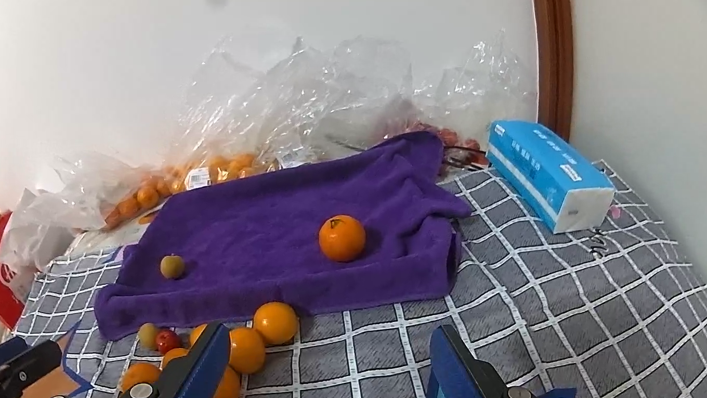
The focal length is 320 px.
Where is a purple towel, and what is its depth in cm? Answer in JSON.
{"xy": [245, 238], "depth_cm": 36.1}
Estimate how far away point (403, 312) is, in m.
0.243
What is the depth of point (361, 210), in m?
0.356
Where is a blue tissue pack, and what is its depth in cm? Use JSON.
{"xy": [571, 196], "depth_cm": 23.2}
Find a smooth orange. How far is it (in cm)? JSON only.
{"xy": [340, 235], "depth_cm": 28.2}
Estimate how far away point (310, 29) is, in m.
0.430
